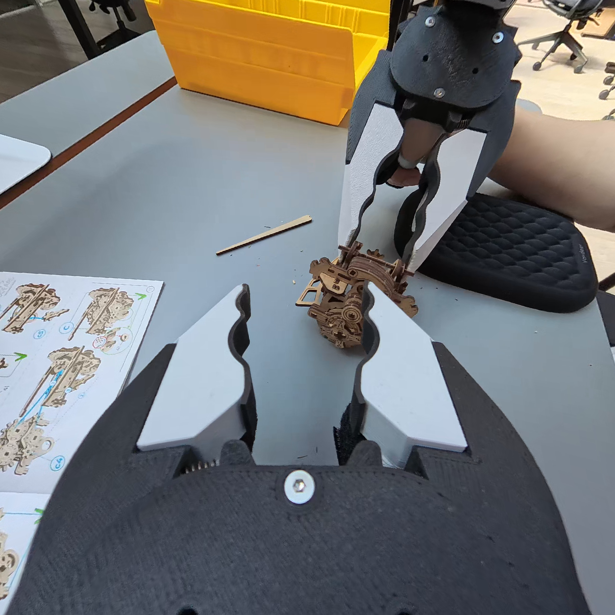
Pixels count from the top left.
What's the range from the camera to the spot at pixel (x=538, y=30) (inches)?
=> 112.6
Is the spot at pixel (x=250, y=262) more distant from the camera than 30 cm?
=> nope
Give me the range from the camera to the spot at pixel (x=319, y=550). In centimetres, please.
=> 4.2
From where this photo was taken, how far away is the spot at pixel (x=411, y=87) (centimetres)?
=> 15.9
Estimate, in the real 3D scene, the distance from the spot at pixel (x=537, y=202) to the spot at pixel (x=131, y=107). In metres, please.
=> 0.549
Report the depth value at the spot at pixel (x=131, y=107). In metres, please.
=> 0.373
